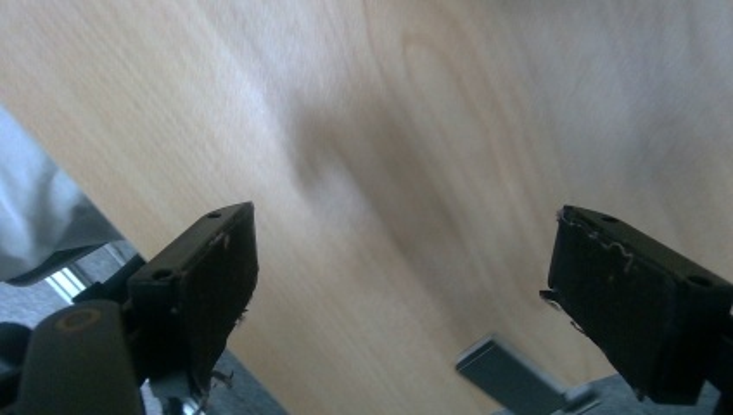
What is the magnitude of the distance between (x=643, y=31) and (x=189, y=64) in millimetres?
129

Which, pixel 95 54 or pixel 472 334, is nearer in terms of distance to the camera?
pixel 95 54

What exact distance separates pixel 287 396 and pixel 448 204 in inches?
4.69

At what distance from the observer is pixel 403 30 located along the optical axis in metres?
0.105

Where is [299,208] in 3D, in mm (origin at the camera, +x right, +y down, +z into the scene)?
(-23, 0, 132)

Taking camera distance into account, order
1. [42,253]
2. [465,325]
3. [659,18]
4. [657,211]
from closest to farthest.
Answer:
[659,18] → [657,211] → [465,325] → [42,253]

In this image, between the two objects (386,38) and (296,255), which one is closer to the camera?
(386,38)

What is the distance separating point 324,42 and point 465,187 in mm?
63

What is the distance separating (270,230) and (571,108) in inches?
4.16

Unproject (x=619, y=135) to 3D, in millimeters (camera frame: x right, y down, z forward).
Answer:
(76, -21, 111)

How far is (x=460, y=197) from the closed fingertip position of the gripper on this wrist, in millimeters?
27

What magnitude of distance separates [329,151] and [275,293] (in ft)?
0.207

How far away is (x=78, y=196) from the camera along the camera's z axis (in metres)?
0.211

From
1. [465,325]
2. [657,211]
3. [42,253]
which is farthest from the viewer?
[42,253]

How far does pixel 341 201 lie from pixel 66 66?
0.097 meters

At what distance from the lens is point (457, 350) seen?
0.499 feet

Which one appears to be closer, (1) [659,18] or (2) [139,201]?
(1) [659,18]

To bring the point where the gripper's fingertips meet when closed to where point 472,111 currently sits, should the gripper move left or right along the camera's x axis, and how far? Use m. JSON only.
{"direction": "right", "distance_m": 0.023}

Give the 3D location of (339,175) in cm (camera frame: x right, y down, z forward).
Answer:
(-0.9, -1.0, 12.5)

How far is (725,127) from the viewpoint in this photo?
0.353 feet

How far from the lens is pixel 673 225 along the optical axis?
121 mm

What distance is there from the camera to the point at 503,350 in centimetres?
15.0

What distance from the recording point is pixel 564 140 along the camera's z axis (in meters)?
0.114

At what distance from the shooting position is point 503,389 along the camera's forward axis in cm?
15.8

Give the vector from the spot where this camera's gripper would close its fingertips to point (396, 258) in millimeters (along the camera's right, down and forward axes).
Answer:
(2, 12, 24)

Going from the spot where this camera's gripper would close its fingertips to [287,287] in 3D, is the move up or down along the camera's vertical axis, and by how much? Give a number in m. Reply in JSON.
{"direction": "down", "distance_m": 0.025}

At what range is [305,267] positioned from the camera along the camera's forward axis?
0.142 metres
